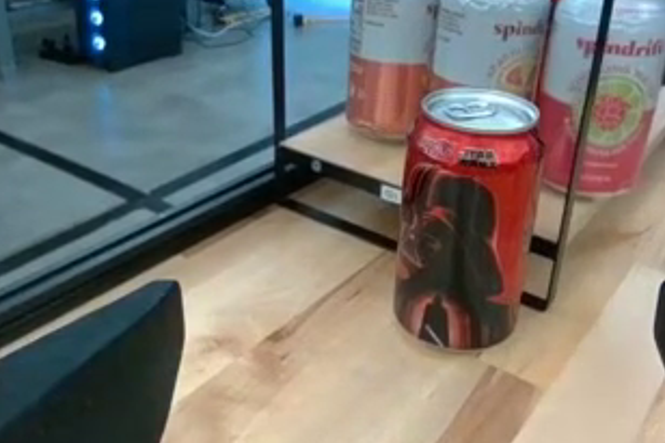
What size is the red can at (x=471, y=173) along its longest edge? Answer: About 127mm
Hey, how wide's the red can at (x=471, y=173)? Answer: About 60mm
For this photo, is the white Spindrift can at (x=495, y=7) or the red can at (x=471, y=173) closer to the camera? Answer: The red can
